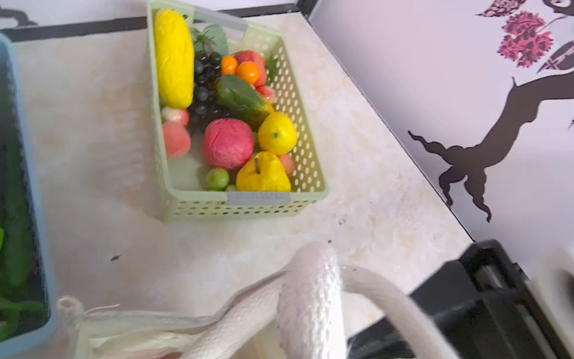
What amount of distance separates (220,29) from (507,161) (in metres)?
0.573

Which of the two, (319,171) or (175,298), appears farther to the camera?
(319,171)

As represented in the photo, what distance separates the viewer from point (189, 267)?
436mm

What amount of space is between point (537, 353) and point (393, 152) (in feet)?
2.022

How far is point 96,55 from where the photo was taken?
526 millimetres

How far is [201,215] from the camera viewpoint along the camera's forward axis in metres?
0.456

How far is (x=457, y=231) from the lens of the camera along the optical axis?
69.7cm

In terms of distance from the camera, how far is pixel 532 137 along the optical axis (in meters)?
0.630

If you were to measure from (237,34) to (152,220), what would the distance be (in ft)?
1.011

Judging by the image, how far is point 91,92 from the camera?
0.494 metres

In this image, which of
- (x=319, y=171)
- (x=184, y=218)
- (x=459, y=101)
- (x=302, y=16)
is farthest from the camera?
(x=302, y=16)

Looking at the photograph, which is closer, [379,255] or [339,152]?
[379,255]

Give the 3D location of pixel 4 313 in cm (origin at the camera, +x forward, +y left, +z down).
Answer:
(29.7, 21.9, 9.9)

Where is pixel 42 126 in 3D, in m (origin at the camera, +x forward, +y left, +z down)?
(0.445, 0.281, -0.056)

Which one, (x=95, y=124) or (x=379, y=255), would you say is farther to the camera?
(x=379, y=255)

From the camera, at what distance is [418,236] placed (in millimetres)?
638

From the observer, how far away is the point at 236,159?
18.86 inches

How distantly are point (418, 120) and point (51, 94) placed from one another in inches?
25.96

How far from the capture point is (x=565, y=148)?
59.8 centimetres

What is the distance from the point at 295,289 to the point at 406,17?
29.83 inches

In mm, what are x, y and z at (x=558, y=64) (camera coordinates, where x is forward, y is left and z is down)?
(570, -456, -179)

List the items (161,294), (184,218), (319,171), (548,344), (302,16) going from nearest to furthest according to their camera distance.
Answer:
1. (548,344)
2. (161,294)
3. (184,218)
4. (319,171)
5. (302,16)

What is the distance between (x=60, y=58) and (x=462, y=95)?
673 millimetres
